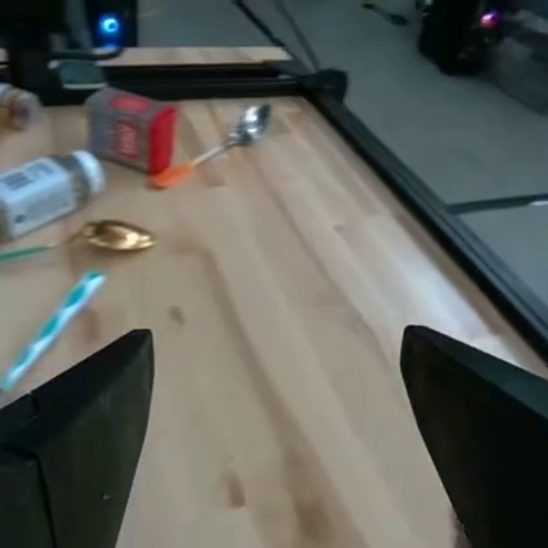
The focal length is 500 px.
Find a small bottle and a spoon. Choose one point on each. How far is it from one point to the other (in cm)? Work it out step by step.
Small bottle: at (37, 192), depth: about 42.4 cm
Spoon: at (250, 128), depth: about 59.0 cm
Difference across the image: about 21.2 cm
Depth difference = 59.0 - 42.4 = 16.6 cm
Total distance = sqrt(difference across the image^2 + depth difference^2) = sqrt(21.2^2 + 16.6^2) = 26.9 cm
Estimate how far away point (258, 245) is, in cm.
46.9
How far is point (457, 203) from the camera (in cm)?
217.4
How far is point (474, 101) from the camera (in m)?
3.000
